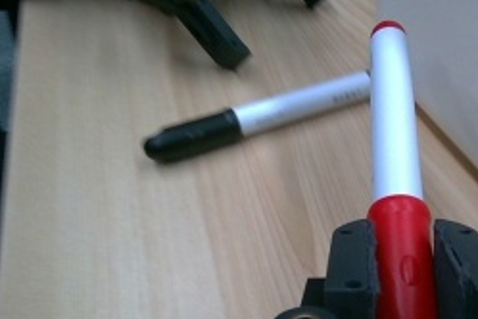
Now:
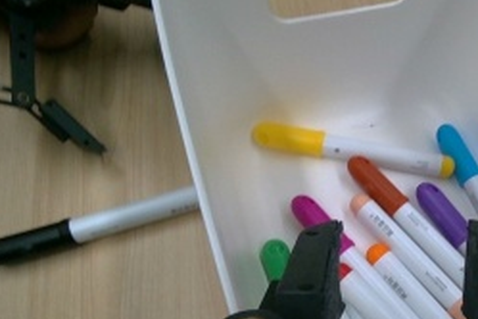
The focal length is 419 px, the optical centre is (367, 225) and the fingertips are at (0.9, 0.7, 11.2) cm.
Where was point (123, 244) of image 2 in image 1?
[285, 140]
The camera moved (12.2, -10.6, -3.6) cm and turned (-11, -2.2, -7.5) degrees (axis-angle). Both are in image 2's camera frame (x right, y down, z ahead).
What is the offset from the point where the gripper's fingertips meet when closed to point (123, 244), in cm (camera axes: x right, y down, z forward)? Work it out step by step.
In image 1: (285, 140)
Lens distortion: small
Without the rotation = (285, 140) rotated by (11, 2.2, 7.5) degrees = (315, 43)
Parallax in y = 43 - 244 = -201 px
Pixels from centre = 43 - 225 = -182 px
Depth = (focal length * move down - pixels from centre * move ahead) / parallax = (419 * (-10.6) - (-182) * (-3.6)) / (-201) = (-4441.4 - 655.2) / (-201) = -5096.6 / (-201) = 25.4 cm
Right of the camera ~ -15.0 cm
Down from the camera ~ 1.2 cm
From the fingertips = (right, down, depth) - fingertips = (-15.0, 1.2, 25.4) - (0.9, 0.7, 11.2) = (-15.9, 0.5, 14.2) cm
Between the fingers? no
